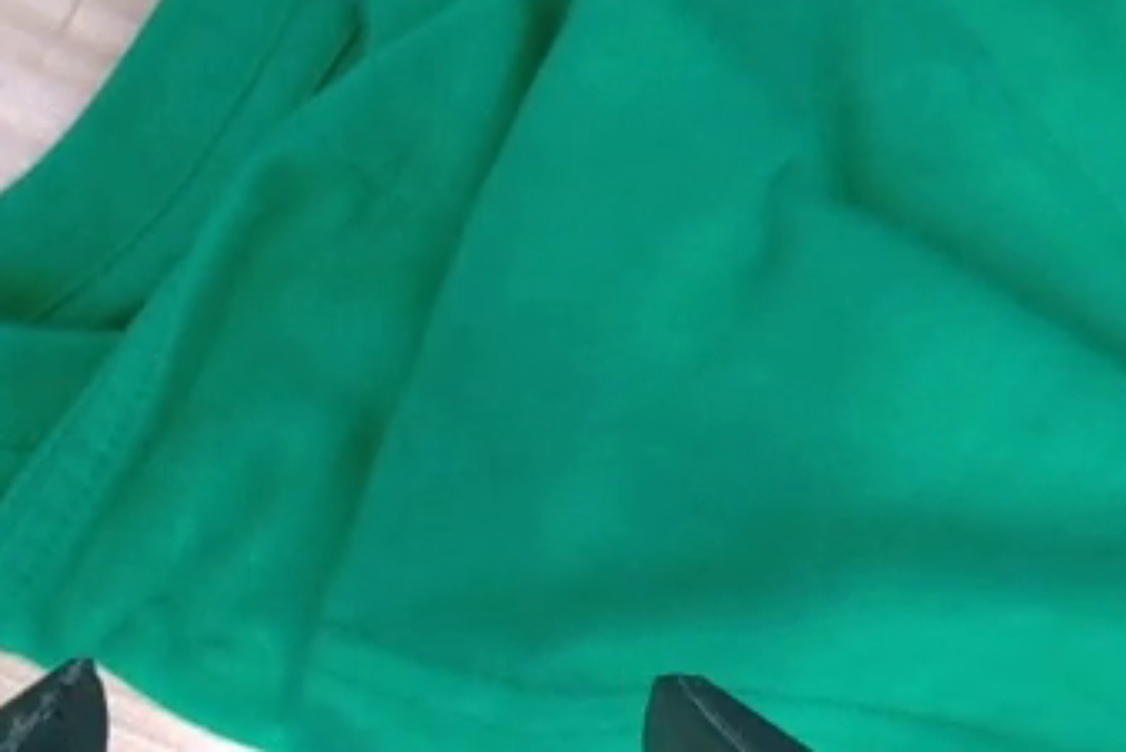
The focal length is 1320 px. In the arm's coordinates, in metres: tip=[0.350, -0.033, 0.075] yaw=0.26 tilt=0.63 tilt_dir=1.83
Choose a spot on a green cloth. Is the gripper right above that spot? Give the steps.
Green cloth: at (853, 235)
Going straight down, the gripper lands at: (385, 574)
Offset right in the picture ≈ 0.067 m
Offset up in the picture ≈ 0.051 m
Picture right, in the arm's axes = (cos(yaw), sin(yaw)) = (cos(0.26), sin(0.26)) = (0.966, 0.257)
Picture up, in the arm's axes = (-sin(yaw), cos(yaw)) = (-0.257, 0.966)
Move = offset right × picture right + offset up × picture up = 0.067 × (0.966, 0.257) + 0.051 × (-0.257, 0.966) = (0.052, 0.066) m
Target = tip + move = (0.350, -0.033) + (0.052, 0.066) = (0.402, 0.033) m
Distance to move = √(0.052² + 0.066²) = 0.084 m
Lined up (within 0.02 m)? 0.084 ≥ 0.02, so no
